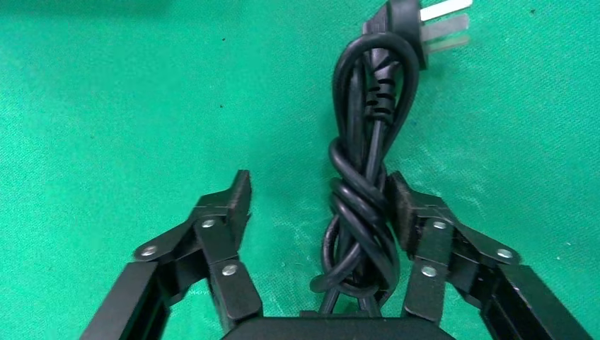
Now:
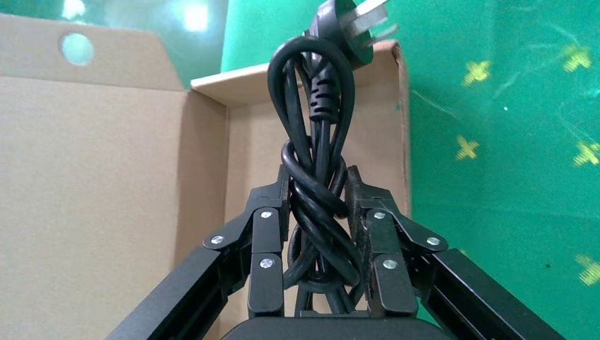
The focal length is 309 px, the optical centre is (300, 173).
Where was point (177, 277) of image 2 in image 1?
on the gripper
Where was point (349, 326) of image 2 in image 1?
on the gripper
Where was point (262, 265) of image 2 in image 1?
on the gripper
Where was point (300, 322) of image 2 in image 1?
on the gripper
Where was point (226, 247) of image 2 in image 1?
on the gripper
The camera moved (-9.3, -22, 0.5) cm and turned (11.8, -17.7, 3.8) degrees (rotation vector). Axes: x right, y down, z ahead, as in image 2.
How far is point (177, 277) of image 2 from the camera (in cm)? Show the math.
Same point in image 1: it moves with the camera, so can't triangulate
Depth ≈ 8.7 cm
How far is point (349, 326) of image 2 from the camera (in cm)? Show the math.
Same point in image 1: it moves with the camera, so can't triangulate
Depth ≈ 6.7 cm
